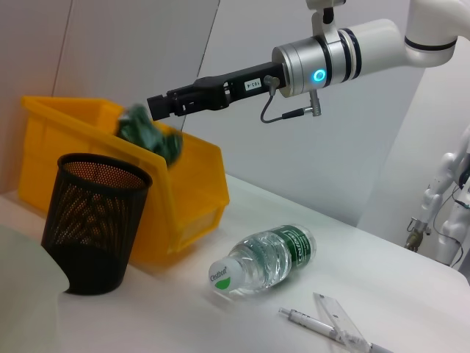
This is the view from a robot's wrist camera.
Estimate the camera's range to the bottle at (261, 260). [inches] The depth of the bottle at (261, 260) is 18.2 in.
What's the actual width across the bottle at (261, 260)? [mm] The estimated width of the bottle at (261, 260) is 58 mm.
